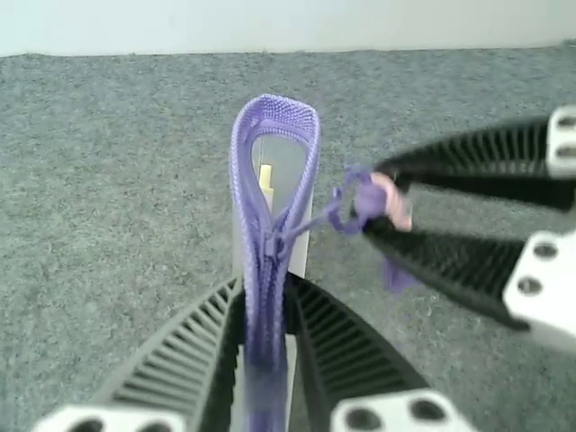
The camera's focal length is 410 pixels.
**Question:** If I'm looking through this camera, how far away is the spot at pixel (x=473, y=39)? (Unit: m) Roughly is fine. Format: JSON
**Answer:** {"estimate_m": 0.59}

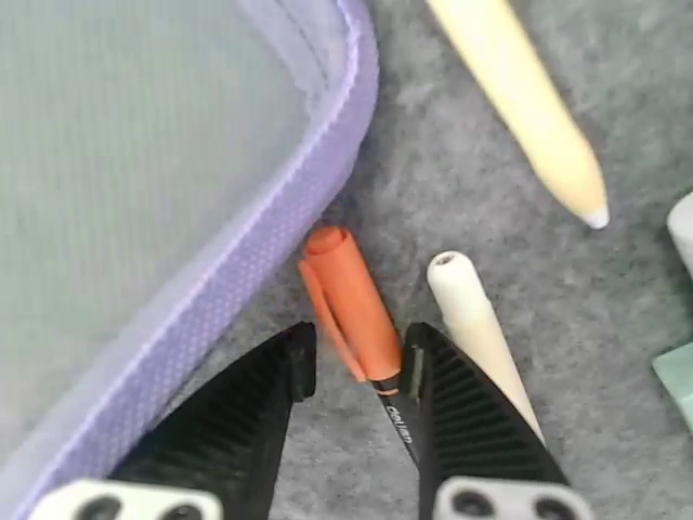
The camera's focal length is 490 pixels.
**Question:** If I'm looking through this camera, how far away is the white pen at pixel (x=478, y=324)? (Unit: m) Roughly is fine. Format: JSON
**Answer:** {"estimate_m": 0.12}

